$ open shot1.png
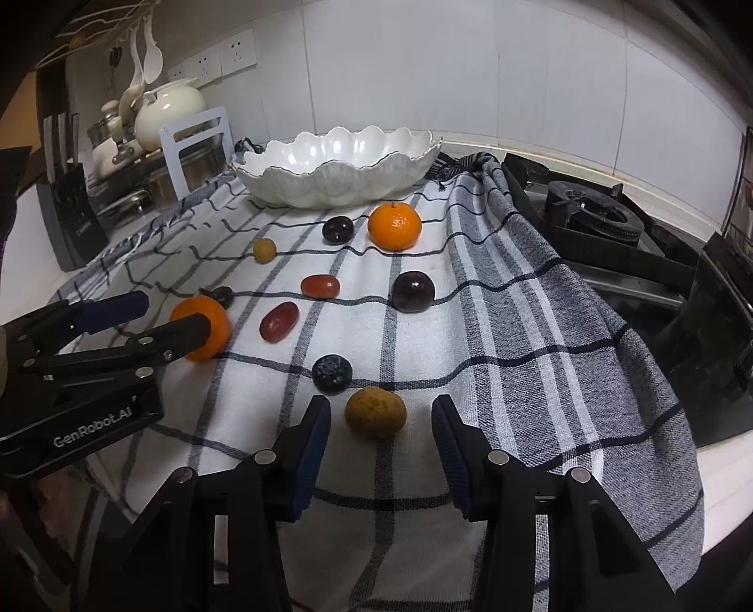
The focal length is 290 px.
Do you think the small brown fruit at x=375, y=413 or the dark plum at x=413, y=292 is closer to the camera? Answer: small brown fruit
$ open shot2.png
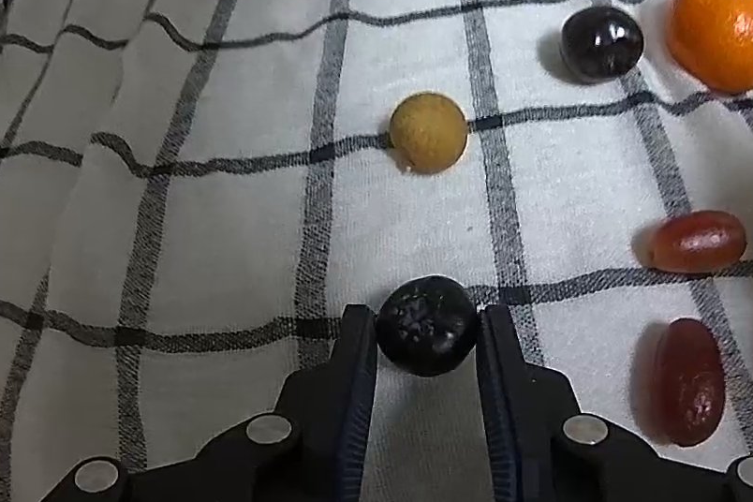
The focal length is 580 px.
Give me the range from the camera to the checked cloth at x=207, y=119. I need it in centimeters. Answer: 18.2
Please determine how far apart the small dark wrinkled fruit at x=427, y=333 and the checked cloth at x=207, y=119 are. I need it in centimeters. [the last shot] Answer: 11.2
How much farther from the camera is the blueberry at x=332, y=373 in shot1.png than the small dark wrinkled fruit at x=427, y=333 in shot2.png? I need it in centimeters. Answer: 3.2
